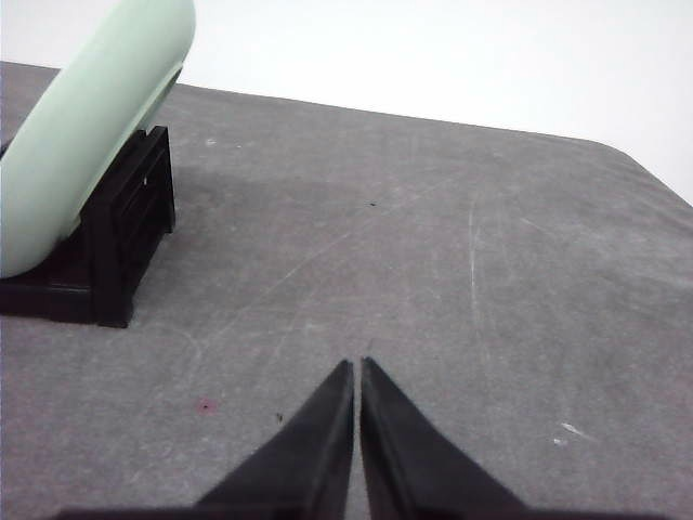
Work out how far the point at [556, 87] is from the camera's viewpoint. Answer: 25.6 inches
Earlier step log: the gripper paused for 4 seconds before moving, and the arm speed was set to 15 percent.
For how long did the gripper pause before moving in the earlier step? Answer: The gripper paused for 4 seconds before moving.
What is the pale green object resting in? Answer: The pale green object is resting in a black rack.
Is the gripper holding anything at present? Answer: No, the gripper does not appear to be holding anything.
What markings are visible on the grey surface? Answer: The grey surface bears faint pale scratches and a few small spots, including a reddish one.
